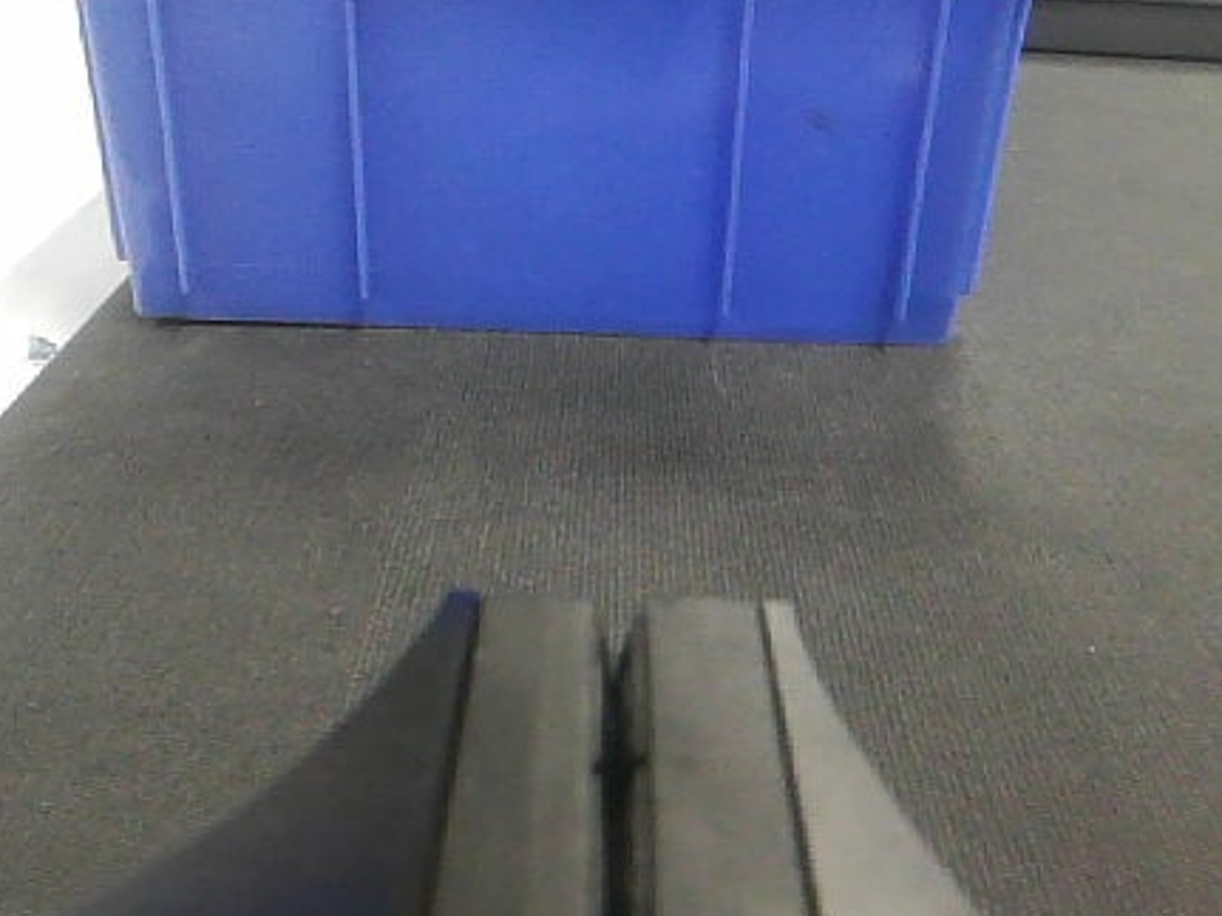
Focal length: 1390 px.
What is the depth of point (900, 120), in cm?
49.1
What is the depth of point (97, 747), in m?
0.307
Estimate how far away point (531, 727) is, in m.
0.095
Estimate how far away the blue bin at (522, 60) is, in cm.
47.9
